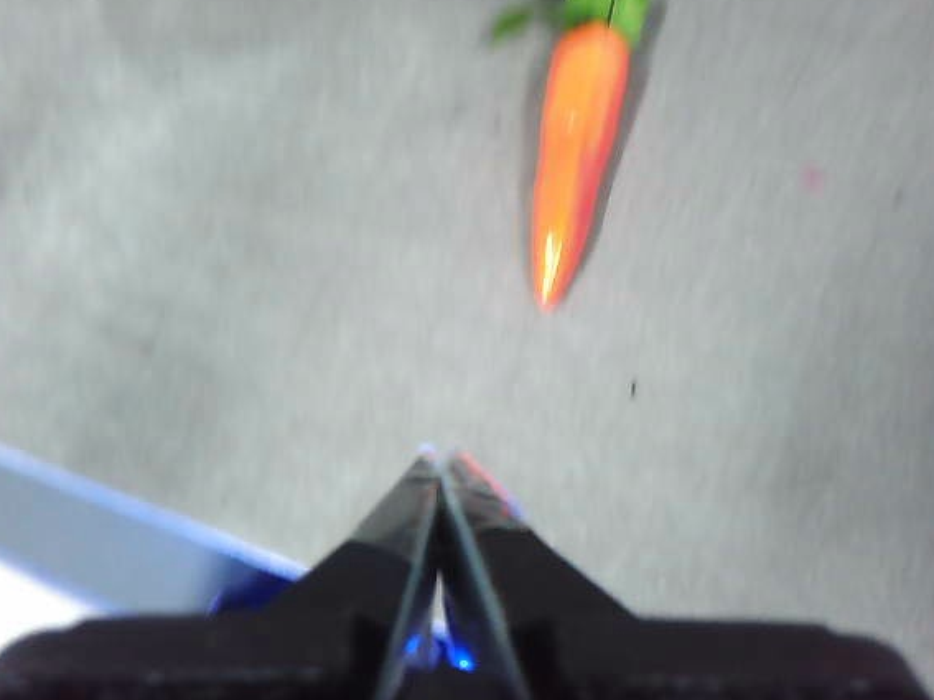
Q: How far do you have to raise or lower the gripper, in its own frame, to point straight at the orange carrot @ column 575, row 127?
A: 3.4 centimetres up
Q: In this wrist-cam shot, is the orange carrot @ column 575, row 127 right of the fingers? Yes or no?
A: yes
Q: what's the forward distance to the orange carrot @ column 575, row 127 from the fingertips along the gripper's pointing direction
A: about 24.7 centimetres
